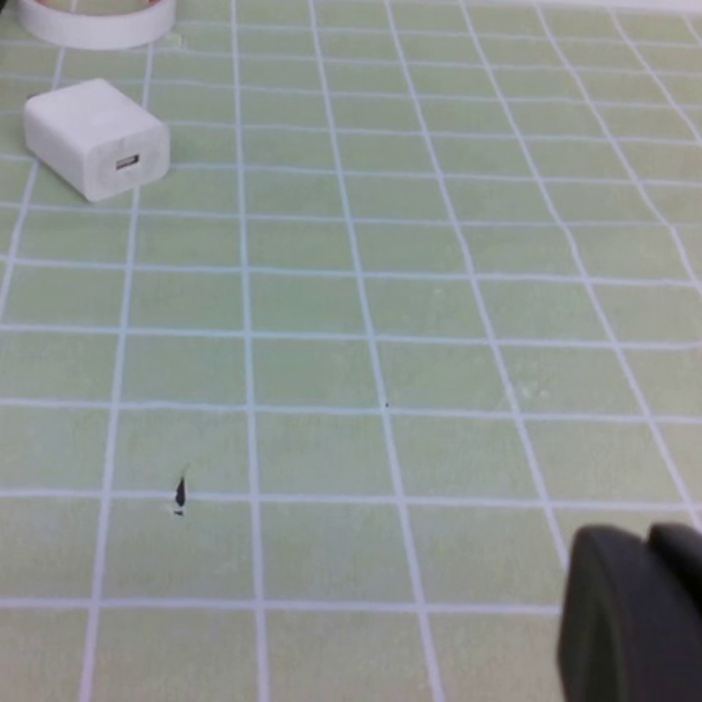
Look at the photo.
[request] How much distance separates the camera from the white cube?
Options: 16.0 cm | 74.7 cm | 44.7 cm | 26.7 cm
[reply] 44.7 cm
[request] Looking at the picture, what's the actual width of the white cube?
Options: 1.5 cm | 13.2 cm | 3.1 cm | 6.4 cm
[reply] 6.4 cm
